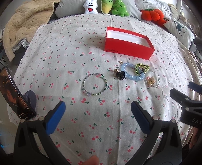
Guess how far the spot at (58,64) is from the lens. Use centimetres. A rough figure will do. Roughly 22 centimetres.
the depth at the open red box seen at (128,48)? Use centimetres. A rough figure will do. Roughly 23 centimetres.
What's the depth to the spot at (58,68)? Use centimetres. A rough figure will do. Roughly 21 centimetres.
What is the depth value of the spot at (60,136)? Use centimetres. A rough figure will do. Roughly 12 centimetres.
